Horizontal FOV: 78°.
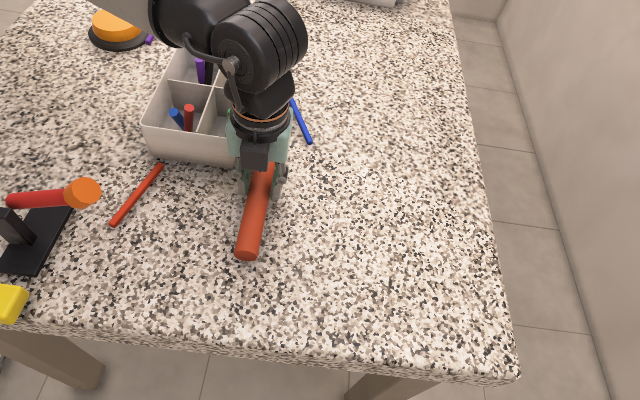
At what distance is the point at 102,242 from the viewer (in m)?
0.522

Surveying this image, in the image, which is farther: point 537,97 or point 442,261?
point 537,97

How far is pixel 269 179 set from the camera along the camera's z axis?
58.4 centimetres

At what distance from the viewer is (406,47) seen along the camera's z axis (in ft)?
2.845

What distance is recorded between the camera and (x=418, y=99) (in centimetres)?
77.2

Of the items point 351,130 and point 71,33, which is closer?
point 351,130

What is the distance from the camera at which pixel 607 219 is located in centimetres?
146.2

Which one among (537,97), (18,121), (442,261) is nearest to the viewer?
(442,261)

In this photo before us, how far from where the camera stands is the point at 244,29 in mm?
335

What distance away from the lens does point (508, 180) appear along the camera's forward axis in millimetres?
1847

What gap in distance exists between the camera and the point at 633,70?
4.729 feet

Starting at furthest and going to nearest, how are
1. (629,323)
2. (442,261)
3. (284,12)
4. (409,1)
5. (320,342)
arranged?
(629,323) → (409,1) → (442,261) → (320,342) → (284,12)

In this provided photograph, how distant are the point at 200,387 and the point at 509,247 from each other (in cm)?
128.1

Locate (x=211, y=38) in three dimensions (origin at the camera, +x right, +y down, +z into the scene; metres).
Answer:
(-0.099, -0.147, 0.360)

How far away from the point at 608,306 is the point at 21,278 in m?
1.689

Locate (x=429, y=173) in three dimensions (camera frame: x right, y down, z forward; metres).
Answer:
(0.184, -0.045, 0.665)

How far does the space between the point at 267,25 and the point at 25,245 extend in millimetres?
417

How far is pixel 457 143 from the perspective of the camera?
2.346ft

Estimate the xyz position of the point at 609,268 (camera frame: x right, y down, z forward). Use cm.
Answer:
(104.2, 24.6, 142.1)

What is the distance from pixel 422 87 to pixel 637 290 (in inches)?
43.52

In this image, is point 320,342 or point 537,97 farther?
point 537,97

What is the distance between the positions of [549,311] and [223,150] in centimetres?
144.5

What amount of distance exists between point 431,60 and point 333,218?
0.474m
